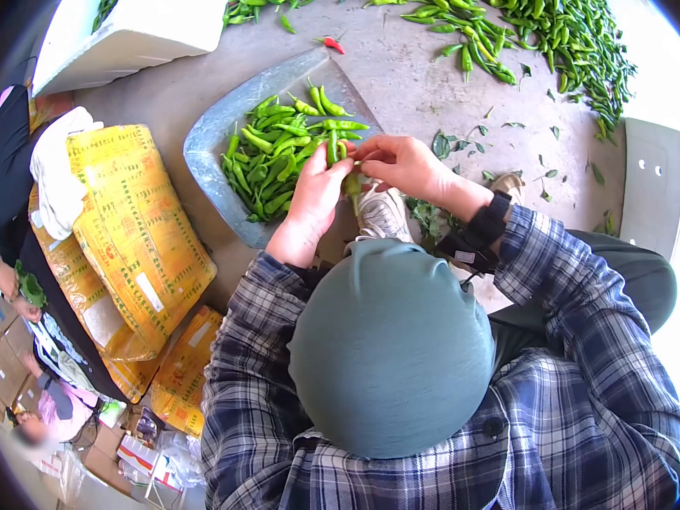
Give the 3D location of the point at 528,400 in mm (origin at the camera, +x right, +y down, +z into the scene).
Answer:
(130, 100, 124)

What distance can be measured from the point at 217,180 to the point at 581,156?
86.5cm

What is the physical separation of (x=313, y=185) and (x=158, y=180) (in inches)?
17.07

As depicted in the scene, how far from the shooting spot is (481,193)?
0.24 metres

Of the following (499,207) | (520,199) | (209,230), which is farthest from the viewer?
(209,230)

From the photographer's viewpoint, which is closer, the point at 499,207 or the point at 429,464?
the point at 429,464

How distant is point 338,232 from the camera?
0.52 m

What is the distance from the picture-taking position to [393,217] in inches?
18.28

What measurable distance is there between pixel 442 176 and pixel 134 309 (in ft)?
1.67

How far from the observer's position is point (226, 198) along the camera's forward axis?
0.46 m

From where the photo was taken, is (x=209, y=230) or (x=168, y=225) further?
(x=209, y=230)

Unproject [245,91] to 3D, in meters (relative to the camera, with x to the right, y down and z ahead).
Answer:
(-0.170, -0.290, 0.372)

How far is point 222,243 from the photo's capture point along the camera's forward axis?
0.61 meters

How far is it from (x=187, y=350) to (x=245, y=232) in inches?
13.40

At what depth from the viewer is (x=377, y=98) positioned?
0.43 metres

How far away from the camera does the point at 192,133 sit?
376 millimetres

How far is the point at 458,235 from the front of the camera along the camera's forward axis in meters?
0.28

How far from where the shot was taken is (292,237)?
11.64 inches

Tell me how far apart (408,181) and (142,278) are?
48.6 cm

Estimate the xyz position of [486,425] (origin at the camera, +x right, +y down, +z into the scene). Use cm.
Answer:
(8.8, 10.3, 11.4)

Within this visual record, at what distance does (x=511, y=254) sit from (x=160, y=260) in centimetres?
58.6

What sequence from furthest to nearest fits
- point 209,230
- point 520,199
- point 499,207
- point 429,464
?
point 209,230 → point 520,199 → point 499,207 → point 429,464
